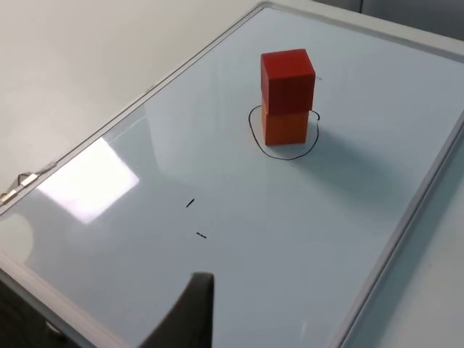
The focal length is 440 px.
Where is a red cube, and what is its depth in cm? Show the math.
Position in the image: (287, 70)
Edges: (285, 51), (291, 112)
Size in pixels = √((291 - 285)² + (112 - 51)²) = 61 px
True size ≈ 6.6 cm
Distance from the camera = focal length × true size / size in pixels = 440 × 6.6 / 61 = 47.6 cm
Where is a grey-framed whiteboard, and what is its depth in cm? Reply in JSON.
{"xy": [297, 237], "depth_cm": 45.0}
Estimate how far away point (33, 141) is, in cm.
57.7
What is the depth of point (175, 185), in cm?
50.5
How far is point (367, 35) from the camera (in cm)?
68.9
